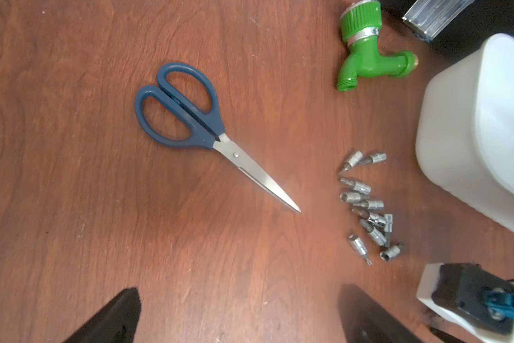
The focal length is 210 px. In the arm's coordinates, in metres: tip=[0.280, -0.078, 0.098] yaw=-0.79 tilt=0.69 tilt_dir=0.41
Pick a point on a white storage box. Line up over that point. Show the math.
White storage box: pixel (484, 129)
Going straight down, the gripper lands at: (212, 254)
Offset right in the image ≈ 0.239 m
Offset up in the image ≈ 0.100 m
Image right, in the arm's axes = (cos(yaw), sin(yaw)) = (cos(-0.79), sin(-0.79)) = (0.704, -0.710)
Image up, in the arm's axes = (-sin(yaw), cos(yaw)) = (0.710, 0.704)
Move = offset right × image right + offset up × image up = 0.239 × (0.704, -0.710) + 0.100 × (0.710, 0.704) = (0.239, -0.099) m
Target = tip + move = (0.280, -0.078) + (0.239, -0.099) = (0.519, -0.177) m
Length of the move = √(0.239² + (-0.099)²) = 0.259 m
Lined up before the move (within 0.02 m)? 0.259 ≥ 0.02, so no
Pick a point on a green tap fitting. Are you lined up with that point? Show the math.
Green tap fitting: pixel (365, 63)
Going straight down, the gripper lands at: (212, 254)
Offset right in the image ≈ 0.154 m
Offset up in the image ≈ 0.174 m
Image right, in the arm's axes = (cos(yaw), sin(yaw)) = (cos(-0.79), sin(-0.79)) = (0.704, -0.710)
Image up, in the arm's axes = (-sin(yaw), cos(yaw)) = (0.710, 0.704)
Move = offset right × image right + offset up × image up = 0.154 × (0.704, -0.710) + 0.174 × (0.710, 0.704) = (0.232, 0.013) m
Target = tip + move = (0.280, -0.078) + (0.232, 0.013) = (0.512, -0.065) m
Length of the move = √(0.232² + 0.013²) = 0.232 m
Lined up (within 0.02 m)? 0.232 ≥ 0.02, so no
